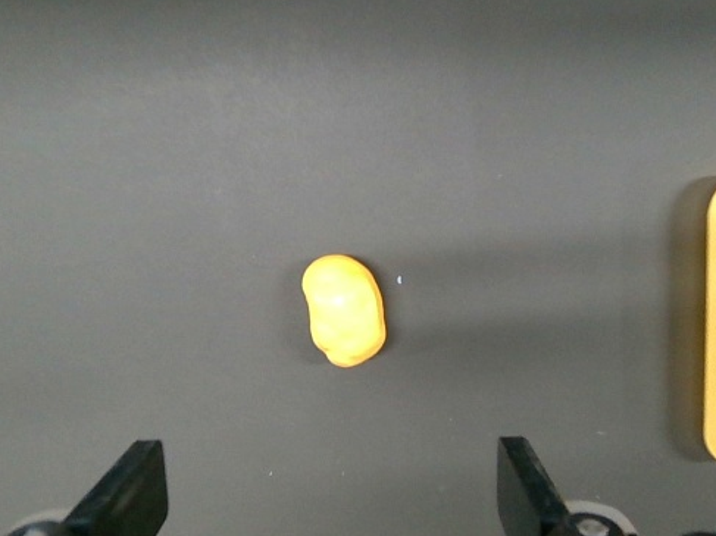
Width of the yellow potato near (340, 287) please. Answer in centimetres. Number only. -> 5.8
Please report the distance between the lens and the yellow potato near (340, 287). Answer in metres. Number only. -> 0.449
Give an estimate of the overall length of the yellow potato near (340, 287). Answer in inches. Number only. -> 3.6
